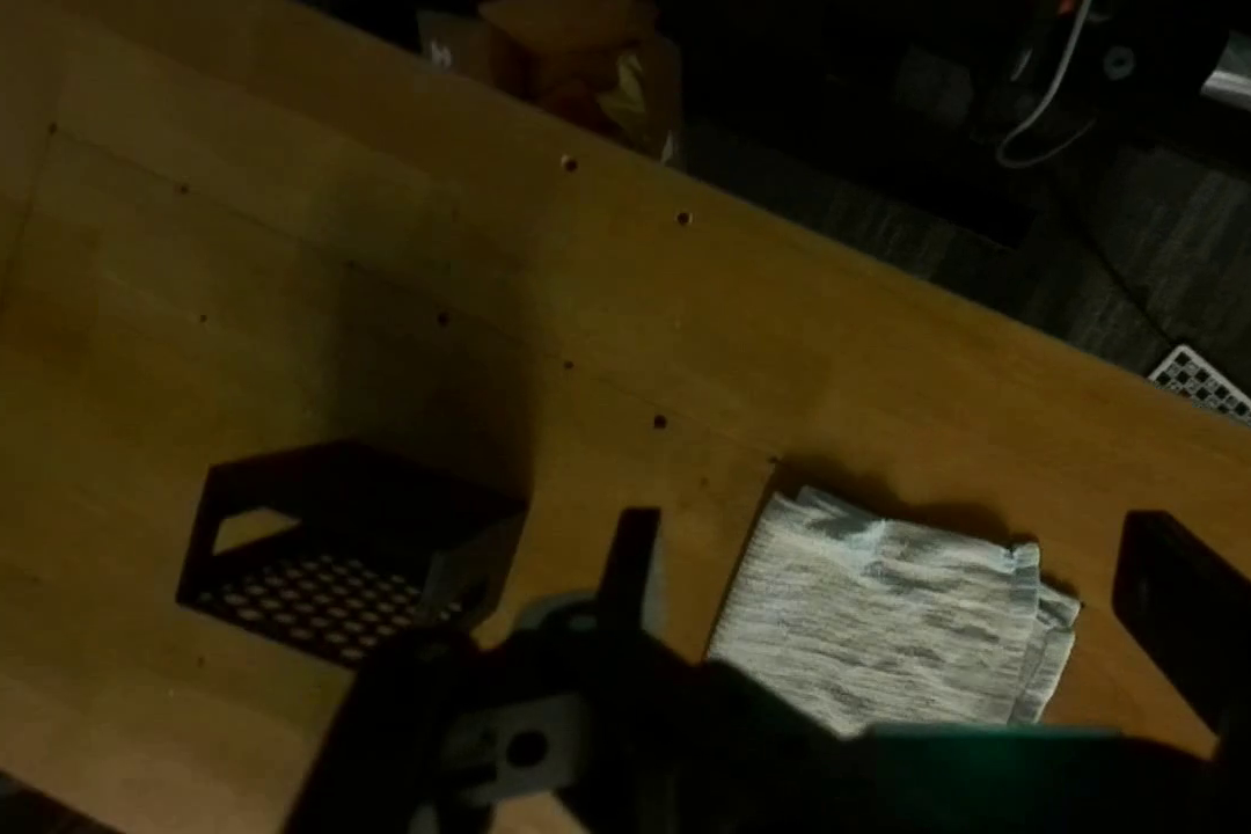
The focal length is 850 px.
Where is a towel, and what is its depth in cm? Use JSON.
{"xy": [895, 621], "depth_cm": 53.8}
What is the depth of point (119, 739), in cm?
62.3
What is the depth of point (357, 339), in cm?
56.4
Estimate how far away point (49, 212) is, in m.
0.58
